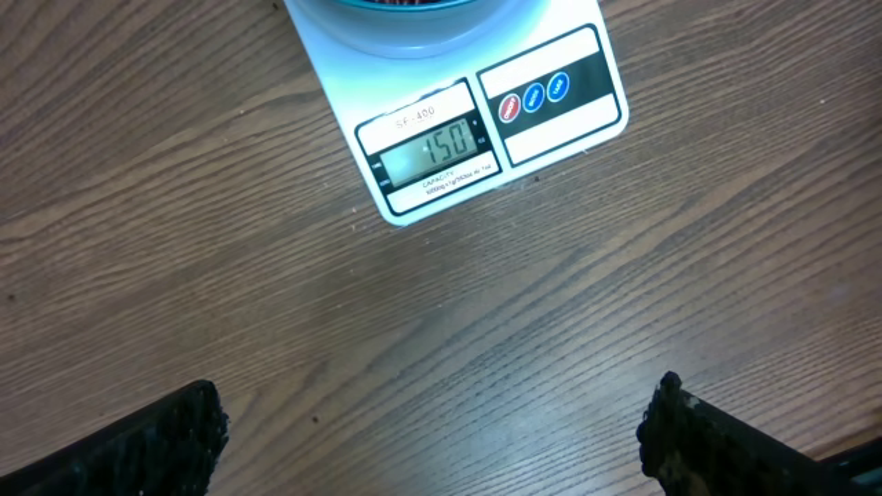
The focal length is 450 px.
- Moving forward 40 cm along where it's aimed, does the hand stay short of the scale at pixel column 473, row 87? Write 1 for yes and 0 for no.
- 0
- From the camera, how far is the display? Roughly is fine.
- It's about 25 cm away.
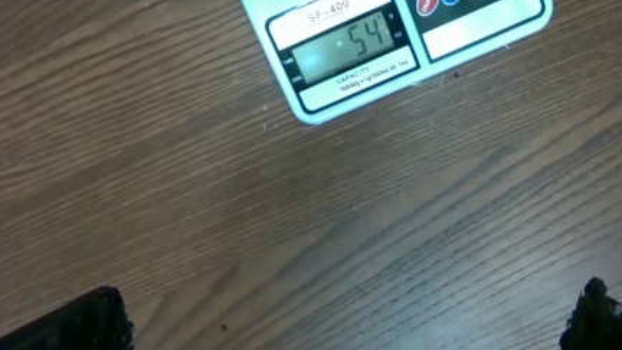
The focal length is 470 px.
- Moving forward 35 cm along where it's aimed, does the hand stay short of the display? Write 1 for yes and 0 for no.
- 0
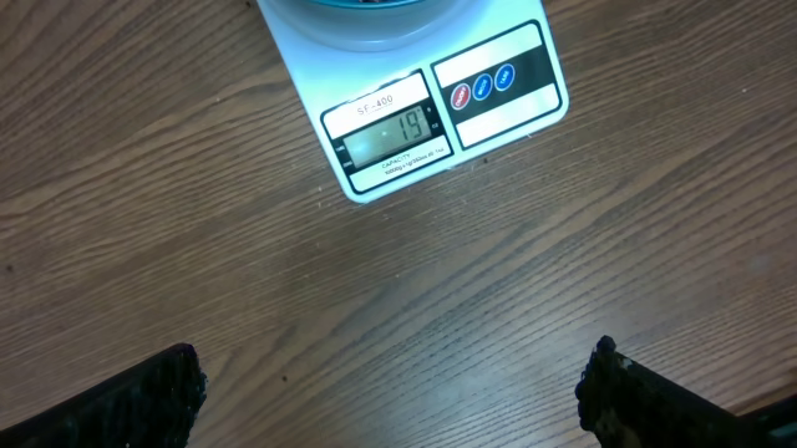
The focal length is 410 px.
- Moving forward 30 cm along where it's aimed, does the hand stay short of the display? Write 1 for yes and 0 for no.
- 0
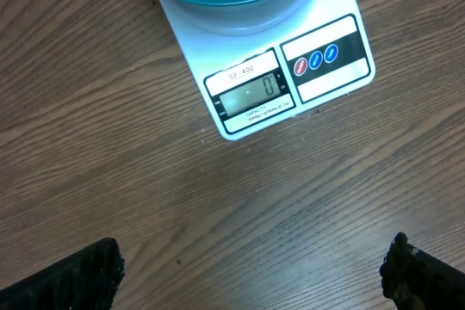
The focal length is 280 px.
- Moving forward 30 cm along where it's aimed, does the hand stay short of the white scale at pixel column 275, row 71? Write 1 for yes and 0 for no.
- 0
